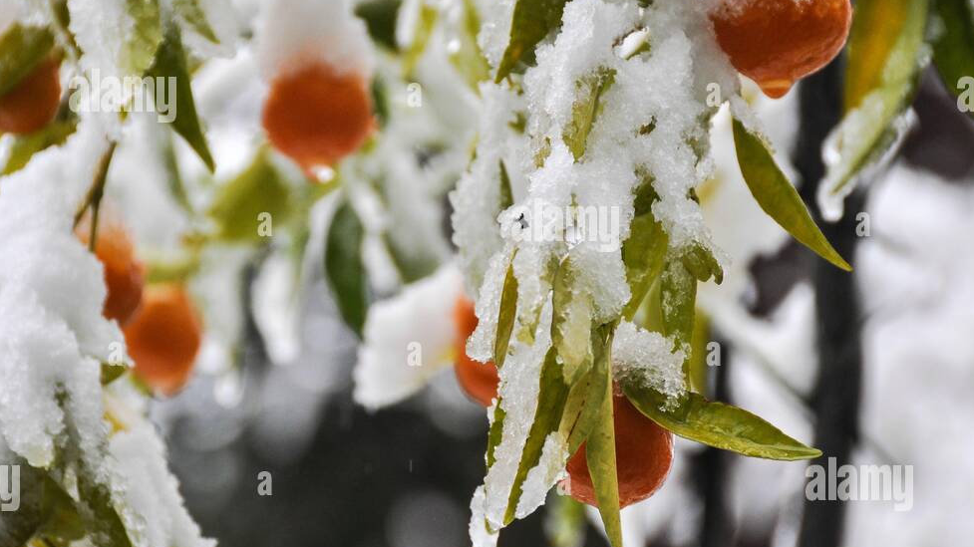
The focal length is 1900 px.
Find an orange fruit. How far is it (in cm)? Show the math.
Location: (781, 24)
Endpoints: (716, 38), (851, 8)
Span in pixels = √((851 − 716)² + (38 − 8)²) = 138 px
Real span ≈ 5.2 cm
Depth = focal length × real span / span in pixels = 1900 × 5.2 / 138 = 71.6 cm
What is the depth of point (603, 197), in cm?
64.2
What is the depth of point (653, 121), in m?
0.66
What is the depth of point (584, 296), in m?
0.64
